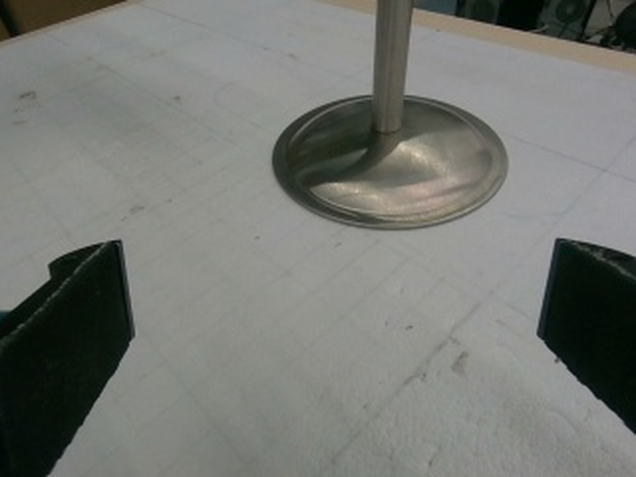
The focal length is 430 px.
> camera to the surface at [213, 420] distance pls
Reply in plain English.
From where the picture was taken, the surface at [213, 420] is about 16.5 cm away.
> What is the depth value of the surface at [571, 104]? Reply in plain English.
The distance from the camera to the surface at [571, 104] comes out to 31.6 cm.
> Work out how far the surface at [223, 32] is from the camera's viewpoint. Reply in plain English.
The camera depth at the surface at [223, 32] is 46.7 cm.
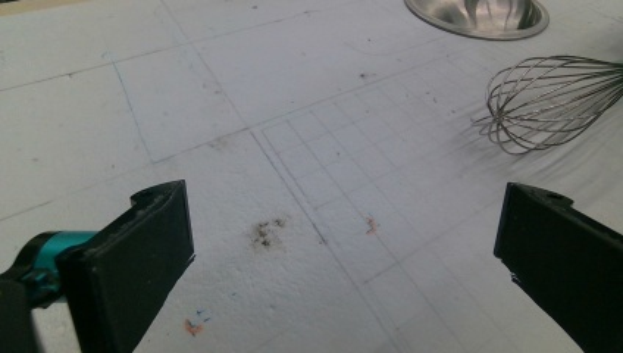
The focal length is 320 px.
> camera to the surface at [177, 27] distance pls
Reply in plain English.
From where the picture was taken, the surface at [177, 27] is about 30.0 cm away.
> What is the depth value of the surface at [531, 272]? Reply in plain English.
The distance from the camera to the surface at [531, 272] comes out to 8.2 cm.
> Work out how far the surface at [272, 150] is from the camera's viewpoint. Reply in plain English.
The camera depth at the surface at [272, 150] is 20.5 cm.
